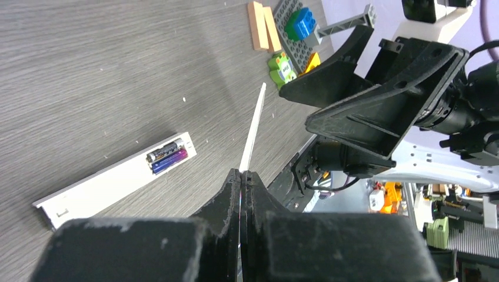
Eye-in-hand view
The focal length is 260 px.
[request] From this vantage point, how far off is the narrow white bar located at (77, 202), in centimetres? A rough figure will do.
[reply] Estimated at 21 cm.
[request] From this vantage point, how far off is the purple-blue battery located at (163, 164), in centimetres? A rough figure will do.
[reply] Estimated at 27 cm.
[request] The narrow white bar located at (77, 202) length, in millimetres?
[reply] close to 145 mm
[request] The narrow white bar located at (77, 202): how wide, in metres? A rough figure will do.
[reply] It measures about 0.03 m.
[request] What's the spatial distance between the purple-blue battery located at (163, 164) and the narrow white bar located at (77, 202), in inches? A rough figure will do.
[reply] About 3 in apart.
